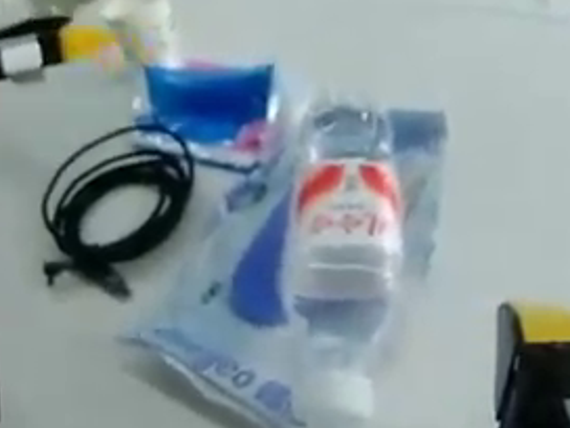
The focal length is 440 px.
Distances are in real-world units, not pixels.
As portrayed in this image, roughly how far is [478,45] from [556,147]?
0.458ft

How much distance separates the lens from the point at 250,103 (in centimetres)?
31.8

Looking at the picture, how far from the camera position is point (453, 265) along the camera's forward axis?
0.229 m

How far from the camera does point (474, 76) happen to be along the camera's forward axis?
1.059 feet

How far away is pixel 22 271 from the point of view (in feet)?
0.927

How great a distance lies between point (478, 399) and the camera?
0.180 meters

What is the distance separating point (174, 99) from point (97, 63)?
0.214 m

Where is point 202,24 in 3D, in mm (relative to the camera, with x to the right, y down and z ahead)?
(-98, -226, 490)

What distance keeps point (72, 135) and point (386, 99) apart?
289mm

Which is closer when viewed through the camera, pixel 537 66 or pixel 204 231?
pixel 204 231

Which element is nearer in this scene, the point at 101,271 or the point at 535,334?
the point at 535,334

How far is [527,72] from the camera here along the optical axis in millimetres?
312

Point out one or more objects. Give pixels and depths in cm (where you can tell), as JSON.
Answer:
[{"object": "blue bag", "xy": [229, 347], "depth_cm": 21.5}, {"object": "plastic bottle", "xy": [342, 231], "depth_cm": 18.3}, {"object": "coiled black cable", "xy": [116, 200]}]

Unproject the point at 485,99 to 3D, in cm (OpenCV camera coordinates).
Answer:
(15.3, -7.9, 30.4)

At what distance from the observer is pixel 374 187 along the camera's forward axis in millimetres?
196

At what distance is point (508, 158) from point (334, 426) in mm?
194

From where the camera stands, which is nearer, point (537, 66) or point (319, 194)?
point (319, 194)

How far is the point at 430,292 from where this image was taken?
0.222 m
